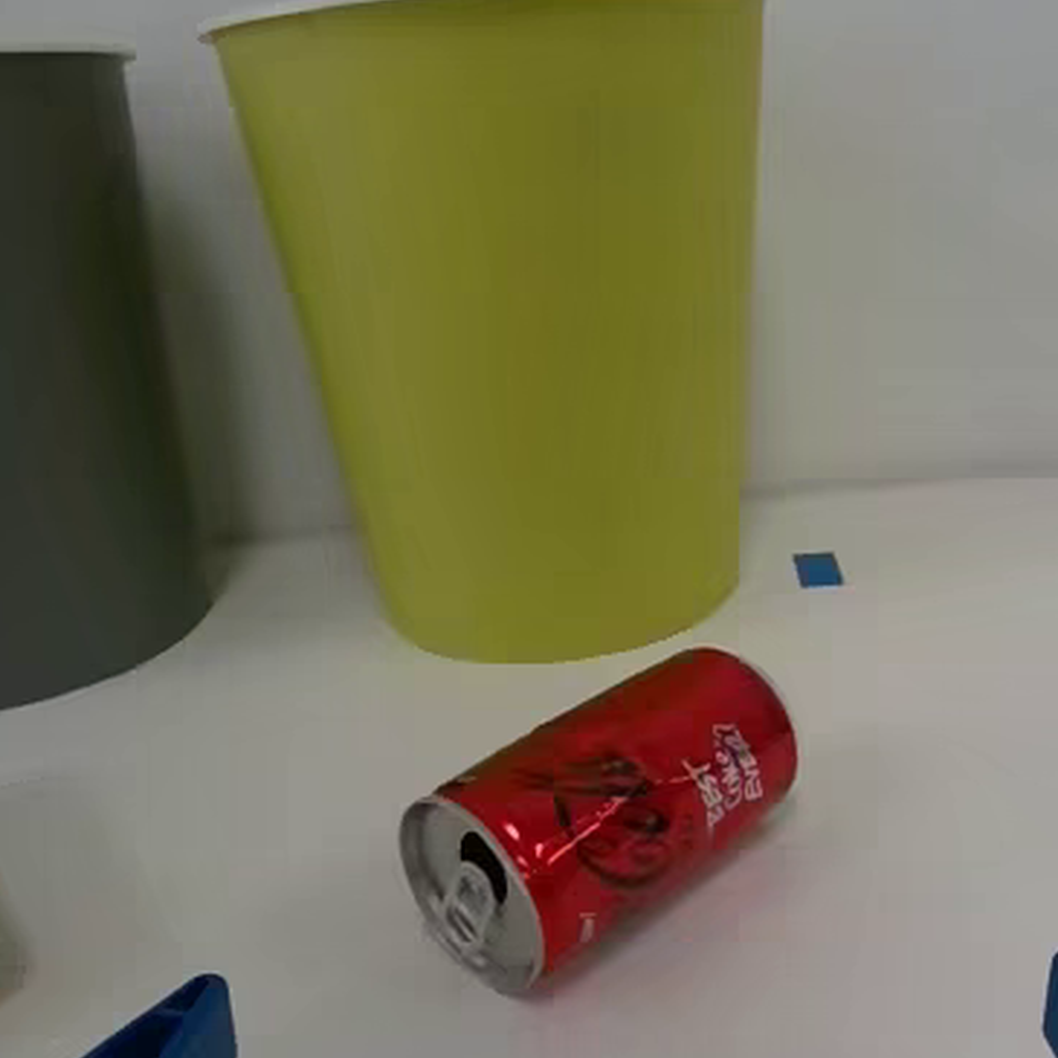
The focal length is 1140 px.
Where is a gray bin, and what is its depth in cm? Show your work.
Location: (36, 436)
Opposite edges: (82, 50), (82, 685)
Apparent size = 685 − 50 = 635 px
True size ≈ 23.3 cm
Distance from the camera = focal length × true size / apparent size = 1140 × 23.3 / 635 = 41.8 cm
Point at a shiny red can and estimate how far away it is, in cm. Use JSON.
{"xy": [604, 813], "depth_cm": 27.4}
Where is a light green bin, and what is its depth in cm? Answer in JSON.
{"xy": [514, 317], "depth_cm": 37.6}
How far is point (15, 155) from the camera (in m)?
0.375
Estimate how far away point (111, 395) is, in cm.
43.4
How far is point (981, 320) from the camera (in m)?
0.567
